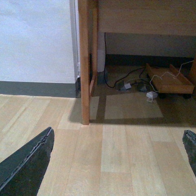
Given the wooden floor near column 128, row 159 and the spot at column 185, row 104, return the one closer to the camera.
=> The closer one is the wooden floor near column 128, row 159.
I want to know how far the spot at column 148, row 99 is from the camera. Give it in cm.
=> Its depth is about 109.4 cm.
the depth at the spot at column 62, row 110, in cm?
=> Depth: 99.3 cm.
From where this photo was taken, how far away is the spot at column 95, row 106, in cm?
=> Depth: 103.1 cm.
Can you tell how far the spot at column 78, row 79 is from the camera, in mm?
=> Maybe 1186 mm.
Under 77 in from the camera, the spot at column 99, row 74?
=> Yep
